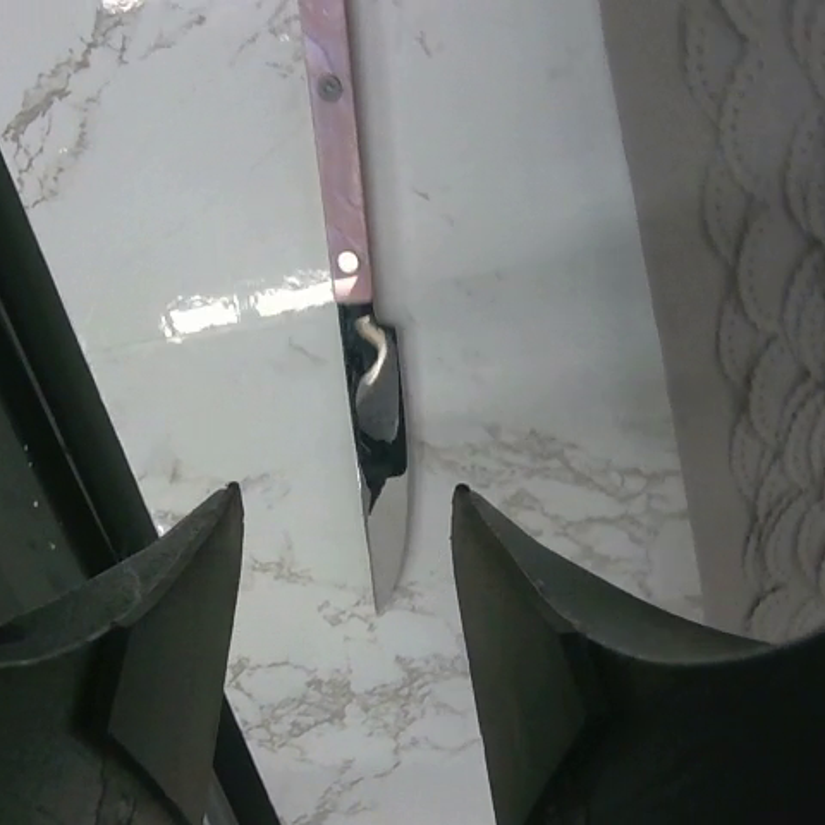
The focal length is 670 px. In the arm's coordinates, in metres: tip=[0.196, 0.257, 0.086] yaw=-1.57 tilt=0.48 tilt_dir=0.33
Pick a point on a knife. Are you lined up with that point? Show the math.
Knife: at (370, 342)
Where the gripper would land: (385, 390)
Error right in the picture ~ -0.005 m
Error up in the picture ~ 0.015 m
Picture right, in the arm's axes = (cos(yaw), sin(yaw)) = (cos(-1.57), sin(-1.57)) = (0.001, -1.000)
Picture up, in the arm's axes = (-sin(yaw), cos(yaw)) = (1.000, 0.001)
Move = error right * picture right + error up * picture up = -0.005 * (0.001, -1.000) + 0.015 * (1.000, 0.001) = (0.015, 0.005) m
Target = tip + move = (0.196, 0.257) + (0.015, 0.005) = (0.211, 0.262) m
Distance to move = sqrt(0.015**2 + 0.005**2) = 0.016 m
Lined up (within 0.02 m)? 0.016 < 0.02, so yes
